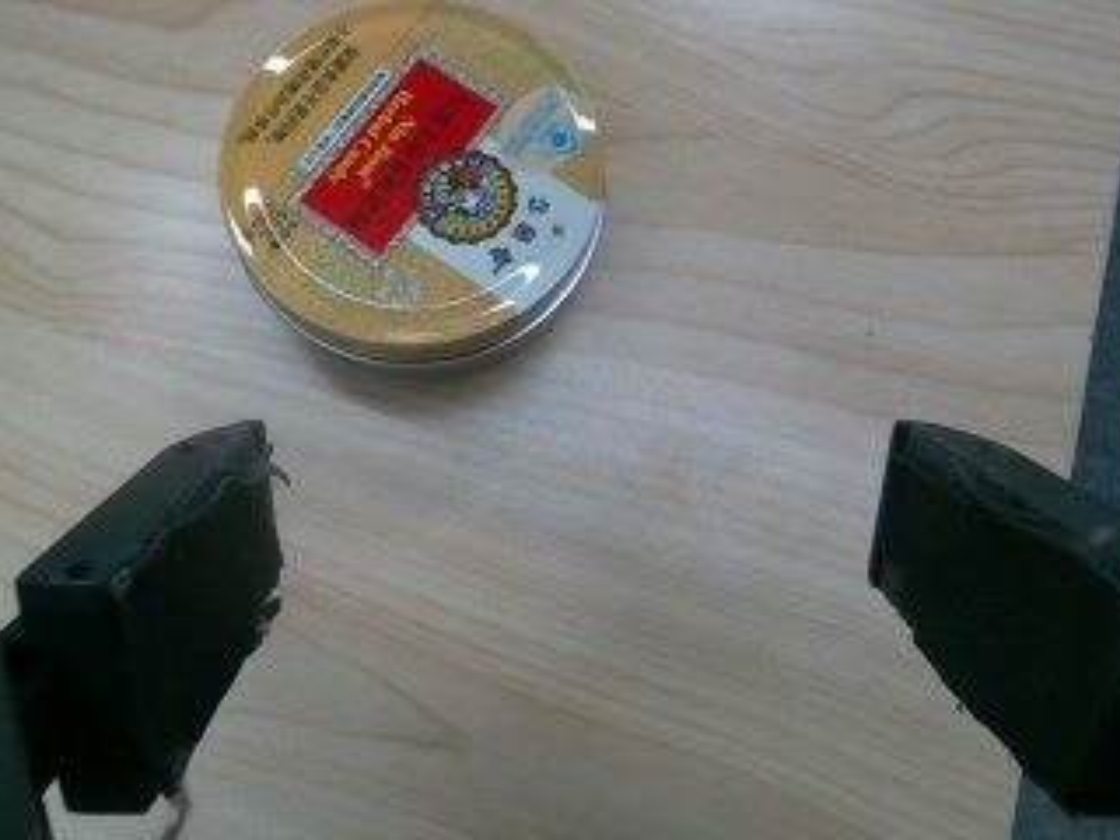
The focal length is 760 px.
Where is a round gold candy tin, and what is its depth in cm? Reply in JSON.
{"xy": [414, 162], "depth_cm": 13.6}
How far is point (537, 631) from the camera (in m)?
0.142
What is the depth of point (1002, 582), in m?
0.073
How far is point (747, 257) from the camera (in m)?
0.159
